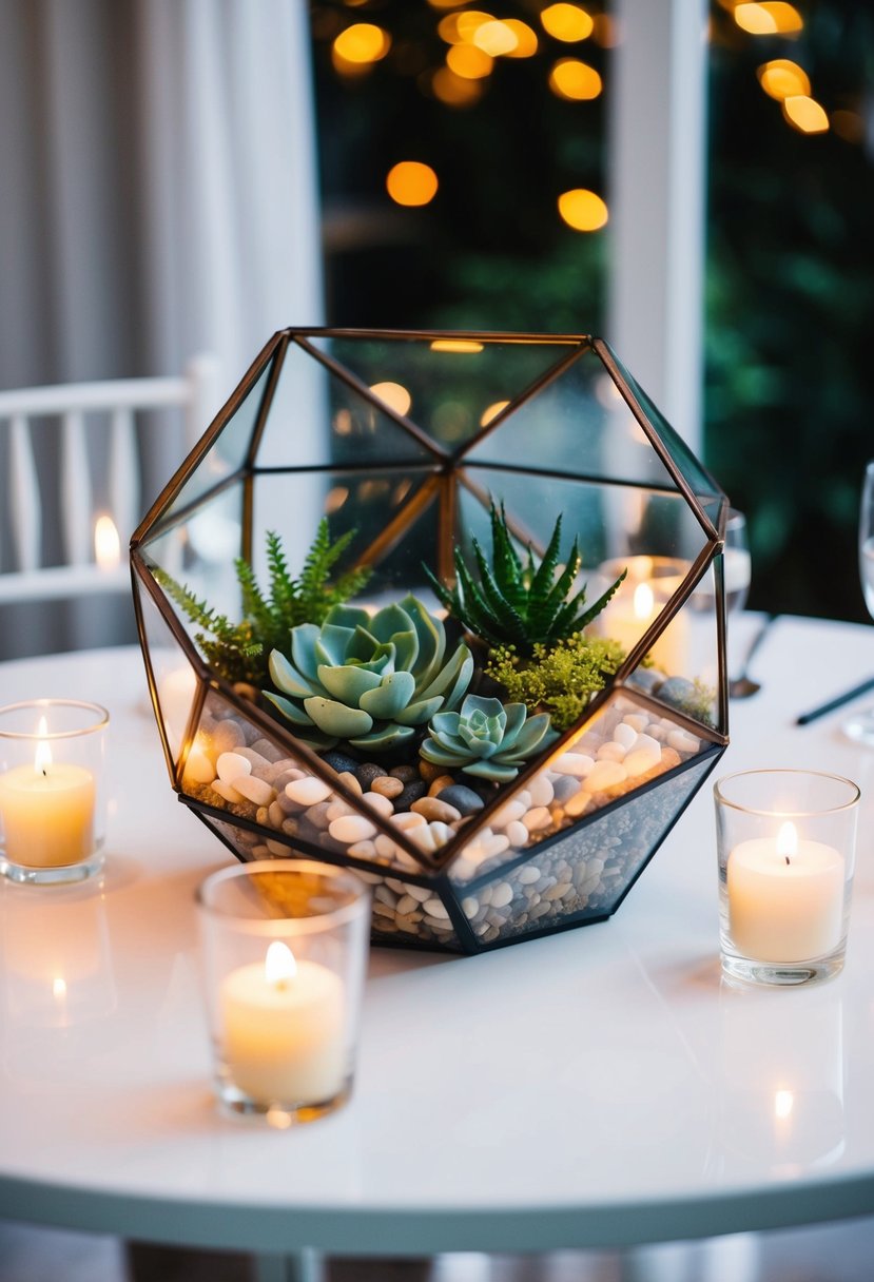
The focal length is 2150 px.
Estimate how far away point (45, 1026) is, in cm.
71.6
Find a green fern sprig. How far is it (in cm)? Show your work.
Location: (269, 605)
Edges: (197, 644), (354, 536)
Span in the image = sqrt((354 - 197)^2 + (644 - 536)^2) = 191 px
True span ≈ 7.5 cm
Depth = focal length * true span / span in the image = 2150 * 7.5 / 191 = 84.4 cm
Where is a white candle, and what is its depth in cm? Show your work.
Location: (285, 1030)
Edges: (268, 949), (300, 1103)
Span in the image = sqrt((300 - 268)^2 + (1103 - 949)^2) = 157 px
True span ≈ 4.8 cm
Depth = focal length * true span / span in the image = 2150 * 4.8 / 157 = 65.7 cm
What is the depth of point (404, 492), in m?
0.976
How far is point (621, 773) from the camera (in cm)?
73.7
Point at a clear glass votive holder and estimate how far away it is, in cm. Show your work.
Location: (285, 985)
Edges: (283, 1126), (285, 859)
Span in the image = sqrt((285 - 283)^2 + (1126 - 859)^2) = 267 px
True span ≈ 8.2 cm
Depth = focal length * true span / span in the image = 2150 * 8.2 / 267 = 66.0 cm
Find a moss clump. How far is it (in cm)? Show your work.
Location: (557, 675)
Edges: (487, 676), (618, 666)
Span in the image = sqrt((618 - 487)^2 + (676 - 666)^2) = 131 px
True span ≈ 4.9 cm
Depth = focal length * true span / span in the image = 2150 * 4.9 / 131 = 80.4 cm
